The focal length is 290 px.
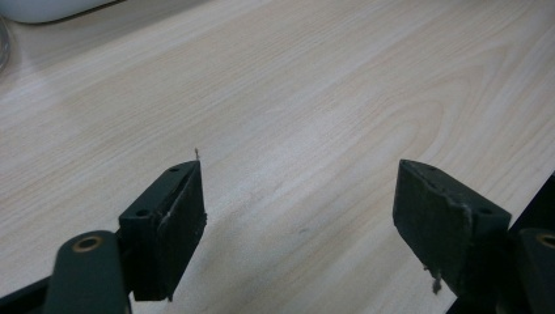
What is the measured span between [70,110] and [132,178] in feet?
0.181

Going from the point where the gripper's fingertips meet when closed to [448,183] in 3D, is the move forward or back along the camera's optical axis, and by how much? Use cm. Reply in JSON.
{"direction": "back", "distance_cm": 4.0}

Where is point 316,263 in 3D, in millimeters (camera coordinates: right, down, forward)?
(16, 44, 116)

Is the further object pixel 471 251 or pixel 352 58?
pixel 352 58

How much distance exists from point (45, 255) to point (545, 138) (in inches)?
9.75

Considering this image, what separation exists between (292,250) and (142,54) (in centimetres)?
14.1

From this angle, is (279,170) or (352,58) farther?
(352,58)

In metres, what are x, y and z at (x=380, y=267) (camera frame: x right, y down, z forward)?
(0.042, 0.046, 0.117)

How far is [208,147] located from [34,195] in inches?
3.04

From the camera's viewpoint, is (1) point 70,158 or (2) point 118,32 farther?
(2) point 118,32

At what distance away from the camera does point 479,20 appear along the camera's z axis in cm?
20.3

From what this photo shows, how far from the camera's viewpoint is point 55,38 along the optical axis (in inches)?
6.65

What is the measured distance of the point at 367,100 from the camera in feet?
0.525

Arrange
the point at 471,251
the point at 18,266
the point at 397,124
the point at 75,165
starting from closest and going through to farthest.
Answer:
the point at 471,251
the point at 18,266
the point at 75,165
the point at 397,124

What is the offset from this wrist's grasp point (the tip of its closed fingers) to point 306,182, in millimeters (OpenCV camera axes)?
(4, 4, 20)

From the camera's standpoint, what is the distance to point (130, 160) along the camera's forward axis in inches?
5.26

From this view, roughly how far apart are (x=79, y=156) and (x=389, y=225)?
0.147m

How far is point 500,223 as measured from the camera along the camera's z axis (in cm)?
6.0

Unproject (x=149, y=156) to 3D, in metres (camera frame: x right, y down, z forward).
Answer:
(-0.061, 0.000, 0.135)

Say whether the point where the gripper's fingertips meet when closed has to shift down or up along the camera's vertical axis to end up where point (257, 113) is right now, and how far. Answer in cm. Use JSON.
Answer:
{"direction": "up", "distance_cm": 3.1}

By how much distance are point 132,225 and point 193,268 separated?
5.4 cm

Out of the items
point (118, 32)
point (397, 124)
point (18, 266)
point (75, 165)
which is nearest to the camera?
point (18, 266)

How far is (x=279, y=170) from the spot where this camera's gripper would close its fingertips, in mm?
24

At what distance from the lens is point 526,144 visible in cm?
15.2

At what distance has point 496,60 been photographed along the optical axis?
0.600 ft

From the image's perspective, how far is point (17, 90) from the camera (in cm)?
14.9

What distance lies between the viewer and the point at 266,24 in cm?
18.6
